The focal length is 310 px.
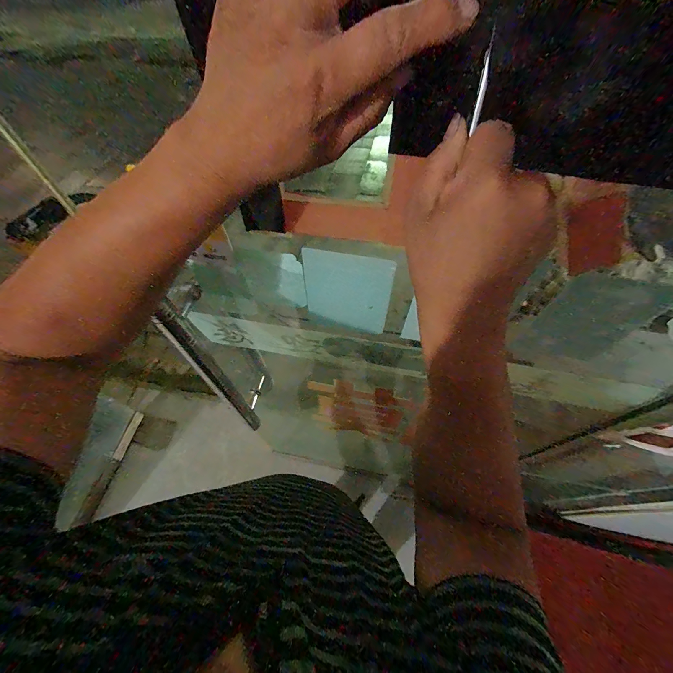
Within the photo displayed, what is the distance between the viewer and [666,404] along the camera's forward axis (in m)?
0.44

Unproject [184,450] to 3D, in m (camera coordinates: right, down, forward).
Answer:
(-0.796, 0.598, 1.602)

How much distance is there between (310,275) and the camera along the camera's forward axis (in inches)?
14.94

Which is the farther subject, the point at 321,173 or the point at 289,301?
the point at 289,301

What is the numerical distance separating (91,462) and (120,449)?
117 millimetres

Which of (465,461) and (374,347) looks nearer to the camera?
(374,347)

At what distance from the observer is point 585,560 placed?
0.80 meters

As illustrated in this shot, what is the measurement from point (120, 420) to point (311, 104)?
183.6 cm

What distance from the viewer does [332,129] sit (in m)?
0.19

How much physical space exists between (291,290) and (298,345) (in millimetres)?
146

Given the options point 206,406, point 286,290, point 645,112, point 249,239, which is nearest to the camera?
point 645,112

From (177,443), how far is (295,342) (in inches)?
56.50

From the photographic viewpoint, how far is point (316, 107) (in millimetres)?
172

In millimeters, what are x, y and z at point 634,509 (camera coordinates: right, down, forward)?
(863, 502, 885)

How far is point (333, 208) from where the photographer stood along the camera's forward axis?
30.0 centimetres

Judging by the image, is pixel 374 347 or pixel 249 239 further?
pixel 374 347

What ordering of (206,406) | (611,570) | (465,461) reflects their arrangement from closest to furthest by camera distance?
(465,461), (611,570), (206,406)

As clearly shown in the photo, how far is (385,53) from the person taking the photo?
15.6 cm

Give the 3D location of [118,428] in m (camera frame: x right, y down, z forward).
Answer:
(-1.099, 0.462, 1.543)

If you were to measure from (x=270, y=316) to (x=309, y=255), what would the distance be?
15.8 centimetres

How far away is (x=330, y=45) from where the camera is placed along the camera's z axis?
153 mm

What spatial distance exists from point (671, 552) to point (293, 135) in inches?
62.09

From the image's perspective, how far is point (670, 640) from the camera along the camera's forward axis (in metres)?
0.59
